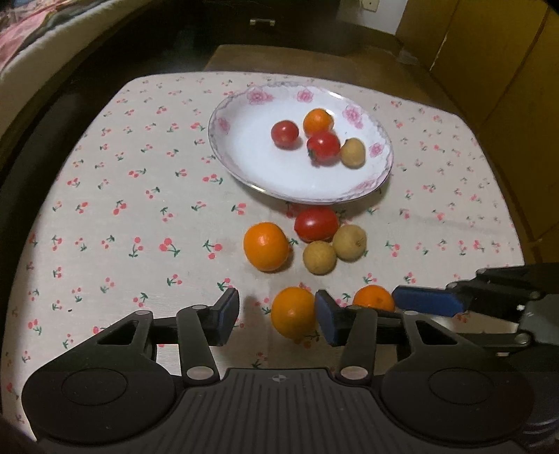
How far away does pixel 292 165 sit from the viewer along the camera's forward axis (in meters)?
0.250

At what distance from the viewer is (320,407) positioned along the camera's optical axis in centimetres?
4.8

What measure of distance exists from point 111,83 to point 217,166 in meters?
0.336

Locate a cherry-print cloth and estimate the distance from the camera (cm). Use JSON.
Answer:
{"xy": [122, 196], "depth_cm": 21.8}

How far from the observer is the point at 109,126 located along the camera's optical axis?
263 millimetres

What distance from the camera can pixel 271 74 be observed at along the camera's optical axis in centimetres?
33.7

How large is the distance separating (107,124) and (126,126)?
0.035 metres

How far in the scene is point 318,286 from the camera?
204 mm

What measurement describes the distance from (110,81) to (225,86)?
24.0cm

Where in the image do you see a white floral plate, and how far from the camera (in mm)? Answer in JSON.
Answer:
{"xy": [224, 147], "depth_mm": 232}

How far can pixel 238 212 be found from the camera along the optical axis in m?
0.225

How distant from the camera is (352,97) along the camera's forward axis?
0.324 meters

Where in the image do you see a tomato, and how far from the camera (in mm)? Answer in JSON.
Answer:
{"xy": [316, 224], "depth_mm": 204}

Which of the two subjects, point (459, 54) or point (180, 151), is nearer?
point (180, 151)

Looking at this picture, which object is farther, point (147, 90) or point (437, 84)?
point (437, 84)

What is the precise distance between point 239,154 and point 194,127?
82 millimetres

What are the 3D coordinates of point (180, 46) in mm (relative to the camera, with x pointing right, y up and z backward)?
(-347, 664, -692)

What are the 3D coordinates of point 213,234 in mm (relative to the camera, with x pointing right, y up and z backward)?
(-54, 1, -213)

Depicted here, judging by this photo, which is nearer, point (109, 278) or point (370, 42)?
point (109, 278)

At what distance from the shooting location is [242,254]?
0.209 m
